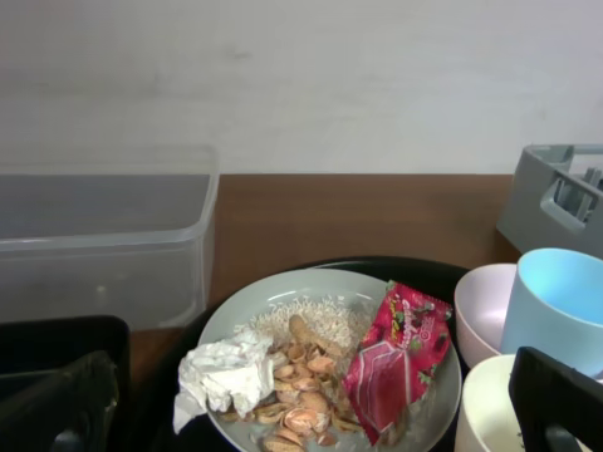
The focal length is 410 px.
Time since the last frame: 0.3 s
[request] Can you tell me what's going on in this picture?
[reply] A plate holding nut shells, rice-like grains, a tissue and a wrapper sits on a brown table, surrounded by cups, a clear plastic bin, a grey basket and black gripper parts.
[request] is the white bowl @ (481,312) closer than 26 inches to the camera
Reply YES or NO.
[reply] YES
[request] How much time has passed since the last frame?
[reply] It has been 0.3 s since the last frame.
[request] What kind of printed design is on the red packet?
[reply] Pictures of berries and green leaves
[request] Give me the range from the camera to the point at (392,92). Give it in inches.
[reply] approx. 22.6 inches
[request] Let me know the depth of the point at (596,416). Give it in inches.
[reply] approx. 2.6 inches
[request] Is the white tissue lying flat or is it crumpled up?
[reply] The white tissue is crumpled up.
